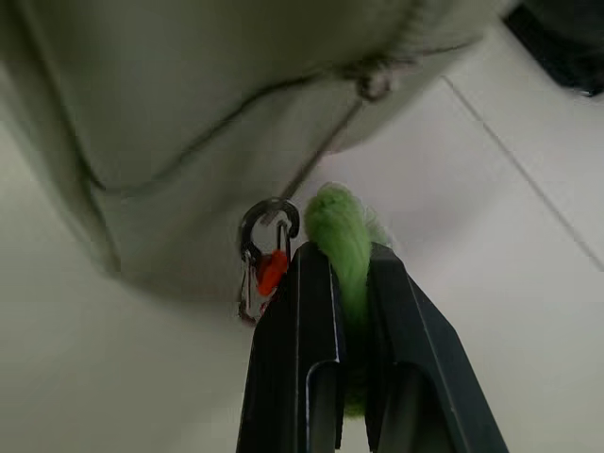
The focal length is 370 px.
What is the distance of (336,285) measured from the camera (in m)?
0.069

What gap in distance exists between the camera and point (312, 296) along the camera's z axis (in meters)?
0.065

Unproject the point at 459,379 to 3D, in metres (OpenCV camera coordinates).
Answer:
(0.025, 0.024, 0.058)

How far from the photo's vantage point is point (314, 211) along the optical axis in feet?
0.262

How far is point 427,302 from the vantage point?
66 millimetres

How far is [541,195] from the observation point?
217 millimetres

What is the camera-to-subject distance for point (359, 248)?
0.074m

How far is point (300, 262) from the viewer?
0.235 feet

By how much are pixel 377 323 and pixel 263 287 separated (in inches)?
1.24

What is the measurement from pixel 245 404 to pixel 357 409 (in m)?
0.023

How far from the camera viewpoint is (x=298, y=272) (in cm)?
6.9

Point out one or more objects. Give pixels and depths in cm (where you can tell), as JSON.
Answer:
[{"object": "green plush keychain", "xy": [335, 216], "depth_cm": 7.8}, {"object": "metal clip", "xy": [264, 246]}]

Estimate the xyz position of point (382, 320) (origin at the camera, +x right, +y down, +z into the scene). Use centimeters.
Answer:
(1.4, 1.6, 6.2)
